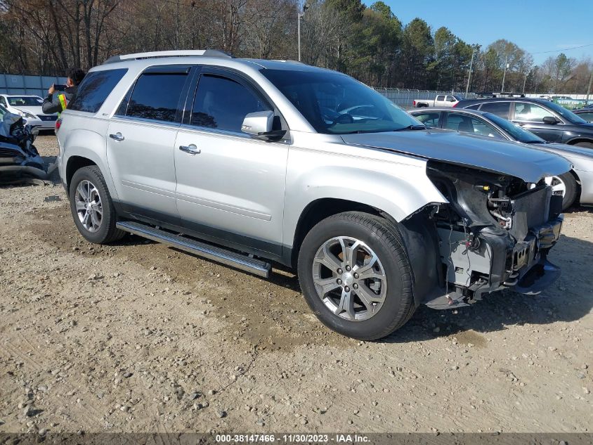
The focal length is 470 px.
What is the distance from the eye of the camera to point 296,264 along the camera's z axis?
382 centimetres

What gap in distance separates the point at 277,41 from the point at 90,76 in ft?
156

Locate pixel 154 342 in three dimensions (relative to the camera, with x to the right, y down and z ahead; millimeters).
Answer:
(-1007, 849, 3364)

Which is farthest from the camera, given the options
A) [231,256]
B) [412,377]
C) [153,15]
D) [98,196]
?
[153,15]

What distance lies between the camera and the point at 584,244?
18.8 feet

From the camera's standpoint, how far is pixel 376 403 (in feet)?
9.05

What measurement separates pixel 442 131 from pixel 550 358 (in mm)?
1981

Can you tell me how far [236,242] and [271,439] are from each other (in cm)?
187

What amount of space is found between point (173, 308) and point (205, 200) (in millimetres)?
939

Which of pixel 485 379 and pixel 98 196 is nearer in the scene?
pixel 485 379

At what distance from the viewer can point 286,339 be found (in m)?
3.45

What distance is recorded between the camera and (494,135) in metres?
7.21

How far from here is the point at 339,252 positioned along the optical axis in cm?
346

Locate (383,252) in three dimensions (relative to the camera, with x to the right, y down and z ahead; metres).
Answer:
(0.57, 0.19, 3.08)

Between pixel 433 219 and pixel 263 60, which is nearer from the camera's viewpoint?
pixel 433 219

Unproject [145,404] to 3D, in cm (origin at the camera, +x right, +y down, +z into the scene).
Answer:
(-86, 104, 269)

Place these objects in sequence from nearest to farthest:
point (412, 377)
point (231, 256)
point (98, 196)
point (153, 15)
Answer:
point (412, 377), point (231, 256), point (98, 196), point (153, 15)

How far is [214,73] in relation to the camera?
411 cm

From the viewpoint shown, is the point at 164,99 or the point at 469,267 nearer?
the point at 469,267

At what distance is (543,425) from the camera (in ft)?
8.52

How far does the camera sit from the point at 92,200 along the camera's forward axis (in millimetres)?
5283

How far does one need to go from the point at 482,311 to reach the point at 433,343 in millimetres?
743

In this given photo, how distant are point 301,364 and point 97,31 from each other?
45442 mm
